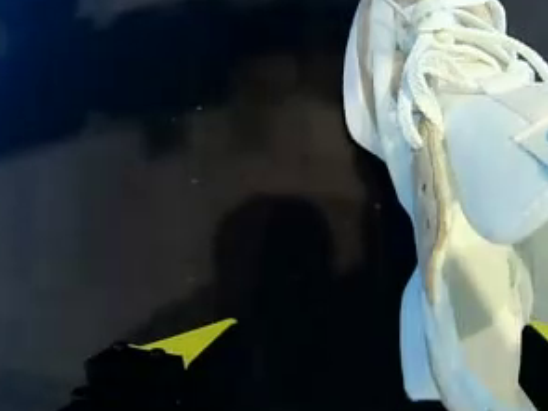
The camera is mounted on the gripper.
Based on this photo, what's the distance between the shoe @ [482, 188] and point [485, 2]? 11.6 centimetres.
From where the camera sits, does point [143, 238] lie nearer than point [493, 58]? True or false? False.
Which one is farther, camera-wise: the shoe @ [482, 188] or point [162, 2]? Point [162, 2].
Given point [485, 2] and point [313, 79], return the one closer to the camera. Point [485, 2].
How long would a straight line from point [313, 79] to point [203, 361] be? 20.2 centimetres.
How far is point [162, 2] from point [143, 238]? 17.5 centimetres.
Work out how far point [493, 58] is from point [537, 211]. 9.5 centimetres.
